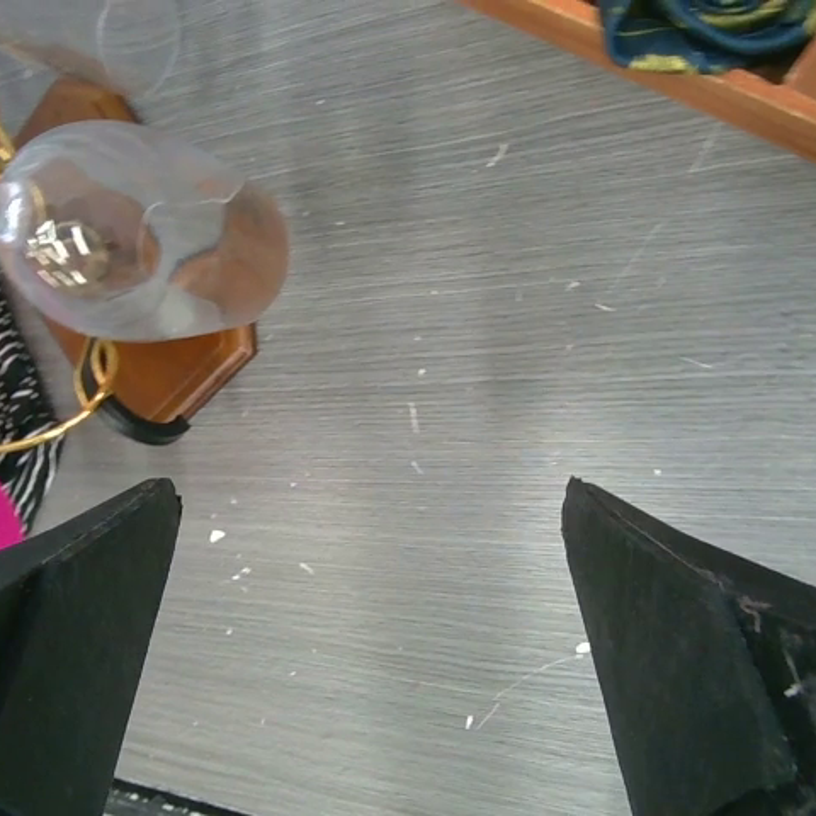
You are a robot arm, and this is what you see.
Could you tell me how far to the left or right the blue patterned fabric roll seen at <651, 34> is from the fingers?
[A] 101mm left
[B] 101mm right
B
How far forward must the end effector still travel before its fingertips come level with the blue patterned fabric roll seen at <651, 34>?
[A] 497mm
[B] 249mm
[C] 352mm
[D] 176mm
D
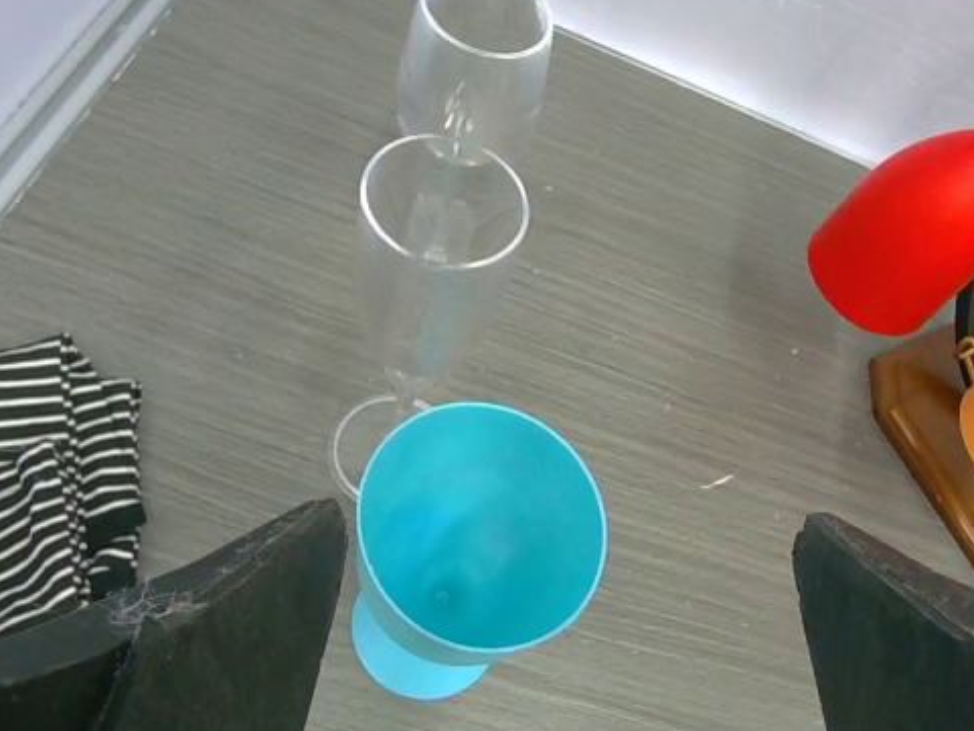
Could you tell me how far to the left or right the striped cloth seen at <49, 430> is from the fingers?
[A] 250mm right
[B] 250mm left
B
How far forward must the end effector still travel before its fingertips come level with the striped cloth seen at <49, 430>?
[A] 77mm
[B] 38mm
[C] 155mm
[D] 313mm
C
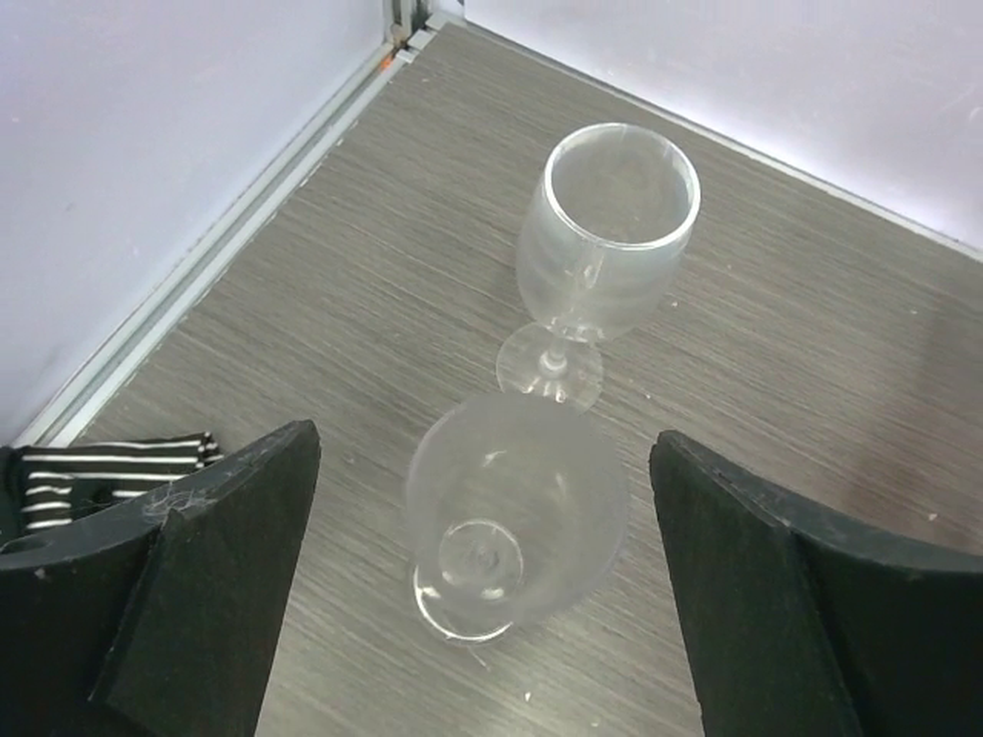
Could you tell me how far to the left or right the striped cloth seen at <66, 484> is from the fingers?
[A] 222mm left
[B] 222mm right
A
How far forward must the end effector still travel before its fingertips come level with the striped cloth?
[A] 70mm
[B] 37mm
A
